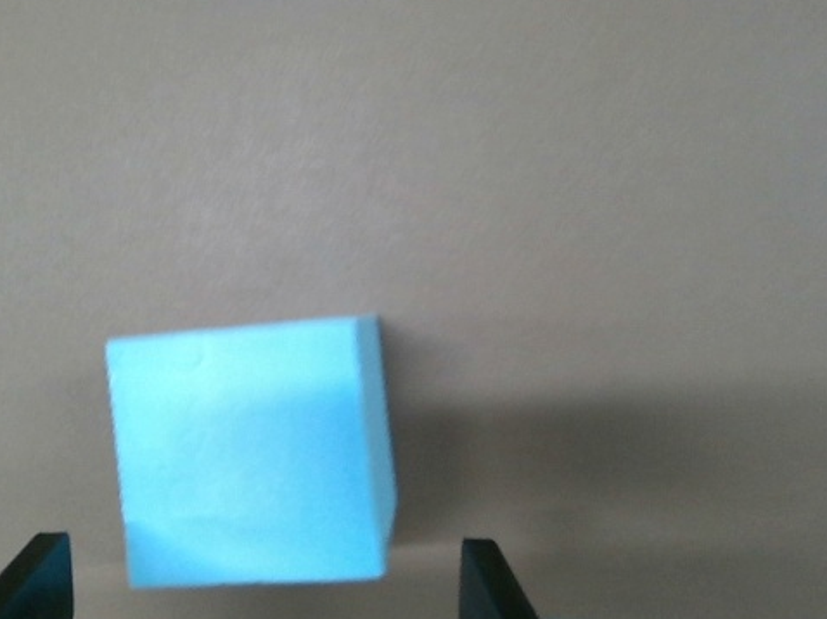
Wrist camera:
Q1. What 3D move, in the hand's own frame, puts the fingertips on the blue block at (251, 455)?
A1. left by 0.4 cm, up by 2.9 cm and back by 1.2 cm

